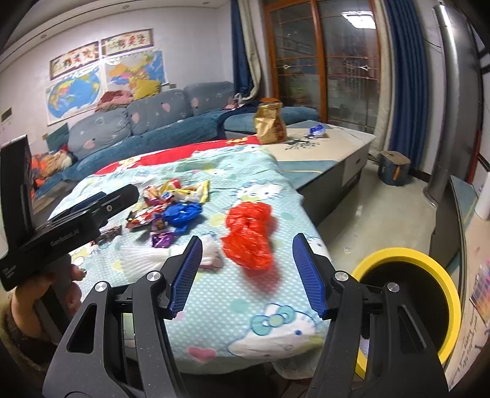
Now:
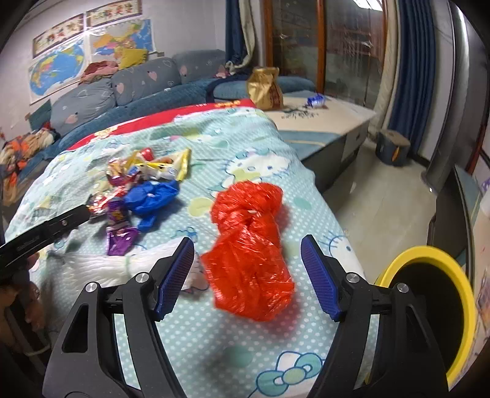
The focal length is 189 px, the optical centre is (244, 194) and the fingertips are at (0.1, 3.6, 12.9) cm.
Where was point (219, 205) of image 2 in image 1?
[230, 215]
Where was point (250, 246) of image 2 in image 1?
[247, 235]
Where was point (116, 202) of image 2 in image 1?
[157, 216]
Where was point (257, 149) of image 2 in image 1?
[258, 180]
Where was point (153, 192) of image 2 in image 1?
[184, 210]
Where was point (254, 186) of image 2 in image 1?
[252, 204]
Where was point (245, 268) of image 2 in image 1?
[245, 246]
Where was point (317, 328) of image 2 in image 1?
[291, 290]
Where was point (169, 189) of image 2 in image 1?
[196, 208]
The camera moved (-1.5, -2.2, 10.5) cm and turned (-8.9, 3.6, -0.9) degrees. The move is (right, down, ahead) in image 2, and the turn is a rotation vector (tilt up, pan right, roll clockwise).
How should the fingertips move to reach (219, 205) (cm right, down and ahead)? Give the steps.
Same point in image 1: (230, 215)
Lens distortion: small
Corrected for the turn = (230, 215) rotated by (8.9, -3.6, 0.9) degrees = (218, 185)
Parallax in y = 185 − 205 = -20 px
Pixels from centre = 185 − 194 = -9 px
Depth = (focal length × move down − pixels from centre × move ahead) ÷ parallax = (189 × (-2.2) − (-9) × 10.5) ÷ (-20) = (-415.8 − (-94.5)) ÷ (-20) = -321.3 ÷ (-20) = 16.1 cm
Right of the camera = (x − centre x) × depth ÷ focal length = (219 − 244) × 16.1 ÷ 189 = -2.1 cm
Down from the camera = (y − centre y) × depth ÷ focal length = (205 − 194) × 16.1 ÷ 189 = 0.9 cm
From the fingertips = (right, down, depth) − fingertips = (-2.1, 0.9, 16.1) − (0.1, 3.6, 12.9) = (-2.2, -2.7, 3.2) cm
Between the fingers? no
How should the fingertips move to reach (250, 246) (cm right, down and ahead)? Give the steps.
Same point in image 1: (247, 235)
Lens distortion: small
Corrected for the turn = (247, 235) rotated by (8.9, -3.6, 0.9) degrees = (235, 205)
Parallax in y = 205 − 246 = -41 px
Pixels from centre = 205 − 194 = 11 px
Depth = (focal length × move down − pixels from centre × move ahead) ÷ parallax = (189 × (-2.2) − 11 × 10.5) ÷ (-41) = (-415.8 − 115.5) ÷ (-41) = -531.3 ÷ (-41) = 13.0 cm
Right of the camera = (x − centre x) × depth ÷ focal length = (250 − 244) × 13.0 ÷ 189 = 0.4 cm
Down from the camera = (y − centre y) × depth ÷ focal length = (246 − 194) × 13.0 ÷ 189 = 3.6 cm
From the fingertips = (right, down, depth) − fingertips = (0.4, 3.6, 13.0) − (0.1, 3.6, 12.9) = (0.3, 0.0, 0.1) cm
Between the fingers? yes
